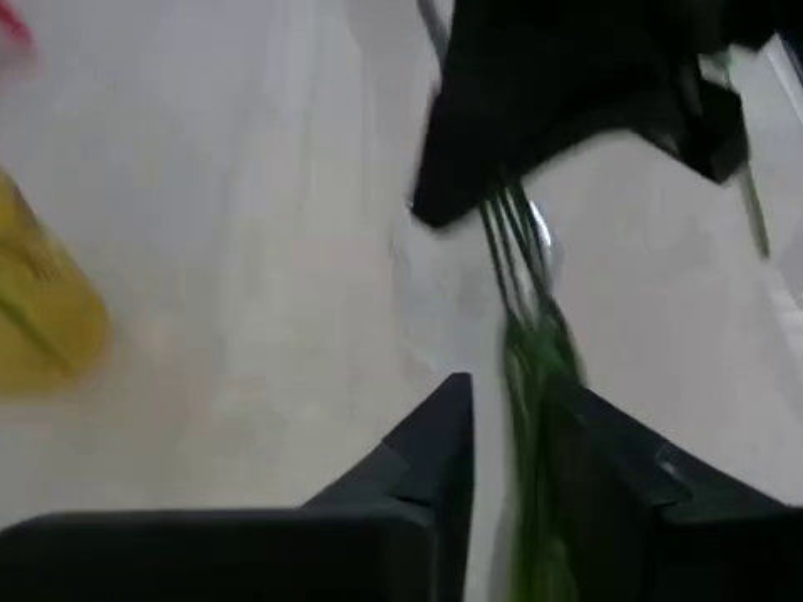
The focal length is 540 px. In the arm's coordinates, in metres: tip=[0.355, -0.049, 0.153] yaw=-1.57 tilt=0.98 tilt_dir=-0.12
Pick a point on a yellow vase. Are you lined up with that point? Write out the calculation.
Yellow vase: at (12, 315)
Where the gripper would land if lowered vertically: (422, 550)
Gap right in the picture ≈ -0.165 m
Gap up in the picture ≈ 0.067 m
Picture right, in the arm's axes = (cos(yaw), sin(yaw)) = (cos(-1.57), sin(-1.57)) = (0.001, -1.000)
Picture up, in the arm's axes = (-sin(yaw), cos(yaw)) = (1.000, 0.001)
Move = gap right · picture right + gap up · picture up = -0.165 · (0.001, -1.000) + 0.067 · (1.000, 0.001) = (0.067, 0.165) m
Goal = tip + move = (0.355, -0.049) + (0.067, 0.165) = (0.422, 0.116) m
Distance to move = √(0.067² + 0.165²) = 0.178 m
Lined up (within 0.02 m)? 0.178 ≥ 0.02, so no
